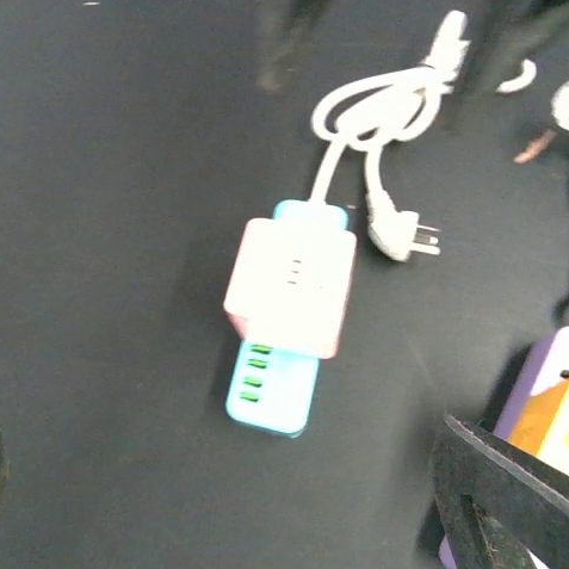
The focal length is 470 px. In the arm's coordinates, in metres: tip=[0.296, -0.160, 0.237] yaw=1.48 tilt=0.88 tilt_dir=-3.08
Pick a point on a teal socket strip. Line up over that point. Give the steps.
Teal socket strip: pixel (271, 391)
Going straight down, the gripper lands at: (287, 478)
Gap right in the image ≈ -0.006 m
Gap up in the image ≈ 0.050 m
Image right, in the arm's axes = (cos(yaw), sin(yaw)) = (cos(1.48), sin(1.48)) = (0.091, 0.996)
Image up, in the arm's axes = (-sin(yaw), cos(yaw)) = (-0.996, 0.091)
Move = gap right · image right + gap up · image up = -0.006 · (0.091, 0.996) + 0.050 · (-0.996, 0.091) = (-0.050, -0.001) m
Goal = tip + move = (0.296, -0.160) + (-0.050, -0.001) = (0.246, -0.161) m
Length of the move = √((-0.050)² + (-0.001)²) = 0.050 m
Lined up before the move (within 0.02 m)? 0.050 ≥ 0.02, so no
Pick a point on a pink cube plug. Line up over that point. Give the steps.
Pink cube plug: pixel (291, 288)
Going straight down, the gripper lands at: (287, 478)
Gap right in the image ≈ 0.013 m
Gap up in the image ≈ 0.092 m
Image right, in the arm's axes = (cos(yaw), sin(yaw)) = (cos(1.48), sin(1.48)) = (0.091, 0.996)
Image up, in the arm's axes = (-sin(yaw), cos(yaw)) = (-0.996, 0.091)
Move = gap right · image right + gap up · image up = 0.013 · (0.091, 0.996) + 0.092 · (-0.996, 0.091) = (-0.090, 0.021) m
Goal = tip + move = (0.296, -0.160) + (-0.090, 0.021) = (0.206, -0.139) m
Length of the move = √((-0.090)² + 0.021²) = 0.092 m
Lined up before the move (within 0.02 m)? 0.092 ≥ 0.02, so no
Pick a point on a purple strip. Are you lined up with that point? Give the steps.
Purple strip: pixel (562, 364)
Going straight down, the gripper lands at: (287, 478)
Gap right in the image ≈ 0.163 m
Gap up in the image ≈ 0.060 m
Image right, in the arm's axes = (cos(yaw), sin(yaw)) = (cos(1.48), sin(1.48)) = (0.091, 0.996)
Image up, in the arm's axes = (-sin(yaw), cos(yaw)) = (-0.996, 0.091)
Move = gap right · image right + gap up · image up = 0.163 · (0.091, 0.996) + 0.060 · (-0.996, 0.091) = (-0.045, 0.168) m
Goal = tip + move = (0.296, -0.160) + (-0.045, 0.168) = (0.251, 0.008) m
Length of the move = √((-0.045)² + 0.168²) = 0.174 m
Lined up (within 0.02 m)? 0.174 ≥ 0.02, so no
